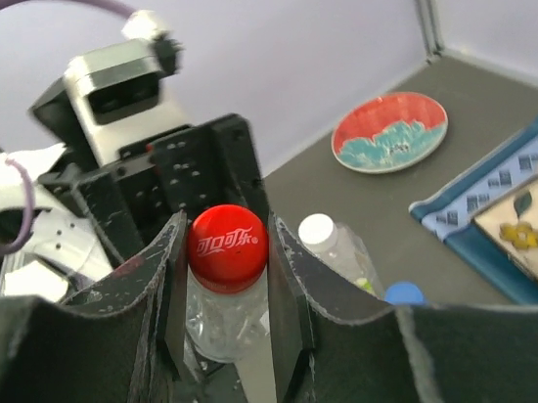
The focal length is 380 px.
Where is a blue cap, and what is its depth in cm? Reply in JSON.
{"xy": [401, 292], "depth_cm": 33.2}
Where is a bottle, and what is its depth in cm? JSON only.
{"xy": [334, 244], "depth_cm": 40.7}
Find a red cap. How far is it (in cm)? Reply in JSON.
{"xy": [227, 239], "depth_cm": 12.8}
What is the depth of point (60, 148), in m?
0.39
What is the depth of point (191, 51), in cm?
74.3
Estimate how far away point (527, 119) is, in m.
0.65
